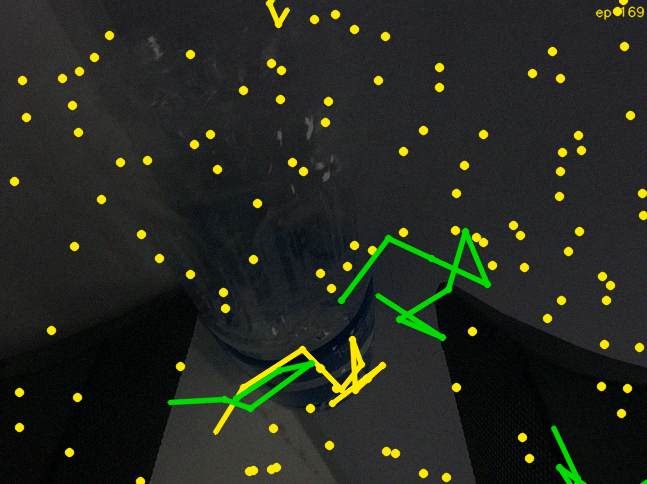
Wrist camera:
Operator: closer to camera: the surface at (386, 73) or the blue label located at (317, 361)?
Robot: The surface at (386, 73).
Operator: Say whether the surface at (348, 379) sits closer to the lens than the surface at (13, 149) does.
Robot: Nope.
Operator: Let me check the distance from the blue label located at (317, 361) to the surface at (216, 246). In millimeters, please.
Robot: About 54 millimetres.
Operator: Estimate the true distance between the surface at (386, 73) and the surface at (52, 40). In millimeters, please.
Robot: About 81 millimetres.
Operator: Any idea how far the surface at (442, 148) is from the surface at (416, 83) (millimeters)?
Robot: About 23 millimetres.
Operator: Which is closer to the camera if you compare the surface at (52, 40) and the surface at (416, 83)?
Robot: The surface at (52, 40).
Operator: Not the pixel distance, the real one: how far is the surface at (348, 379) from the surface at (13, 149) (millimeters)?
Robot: About 129 millimetres.
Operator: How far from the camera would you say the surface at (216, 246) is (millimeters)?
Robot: About 122 millimetres.
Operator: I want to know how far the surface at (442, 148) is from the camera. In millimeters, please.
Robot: About 126 millimetres.
